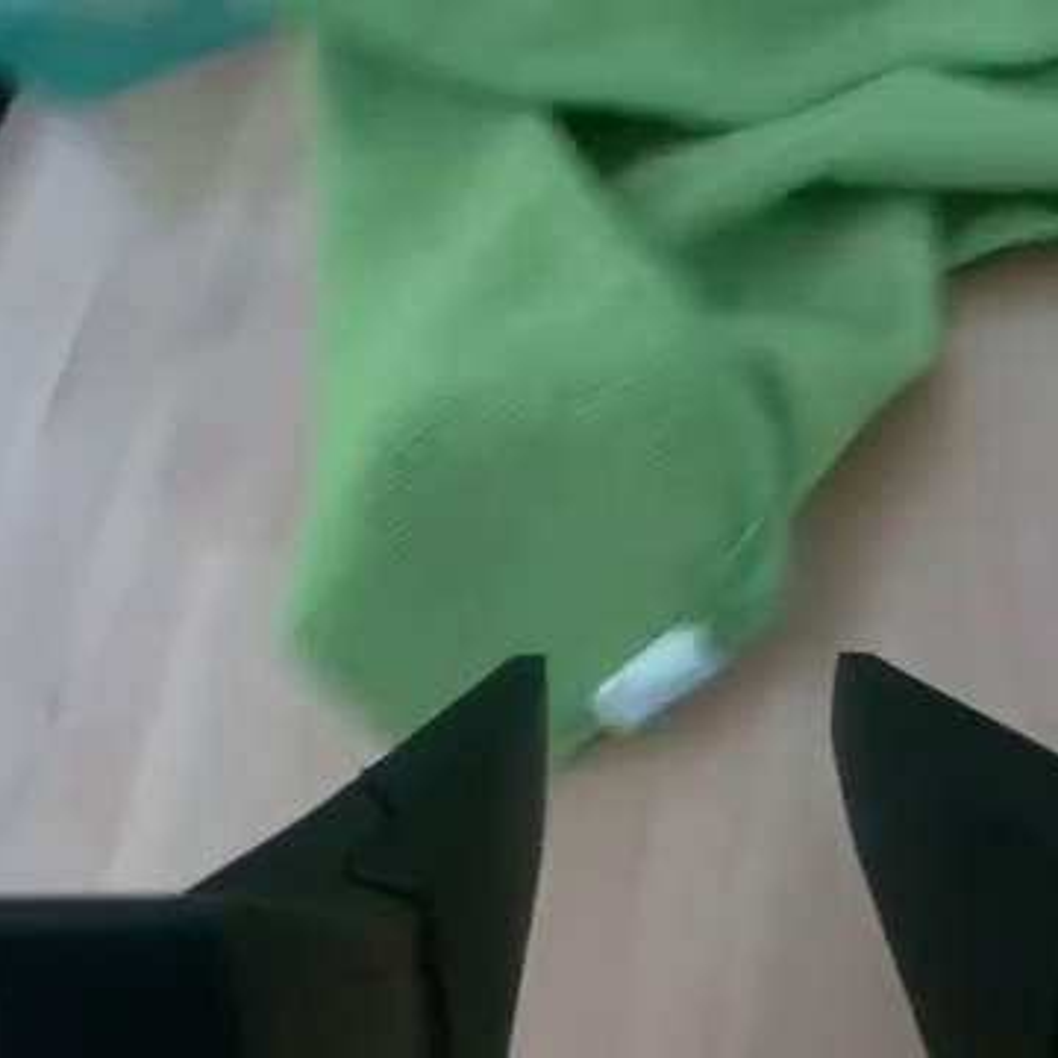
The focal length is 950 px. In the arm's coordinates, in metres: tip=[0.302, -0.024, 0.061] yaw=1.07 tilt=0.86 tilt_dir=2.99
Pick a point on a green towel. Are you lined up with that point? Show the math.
Green towel: pixel (662, 192)
Spot straight below the gripper: (813, 805)
Gap right in the picture: about -0.015 m
Gap up in the picture: about 0.124 m
Picture right, in the arm's axes = (cos(yaw), sin(yaw)) = (cos(1.07), sin(1.07)) = (0.480, 0.877)
Picture up, in the arm's axes = (-sin(yaw), cos(yaw)) = (-0.877, 0.480)
Move = gap right * picture right + gap up * picture up = -0.015 * (0.480, 0.877) + 0.124 * (-0.877, 0.480) = (-0.116, 0.046) m
Target = tip + move = (0.302, -0.024) + (-0.116, 0.046) = (0.186, 0.022) m
Length of the move = sqrt((-0.116)^2 + 0.046^2) = 0.125 m
Lined up (within 0.02 m)? 0.125 >= 0.02, so no
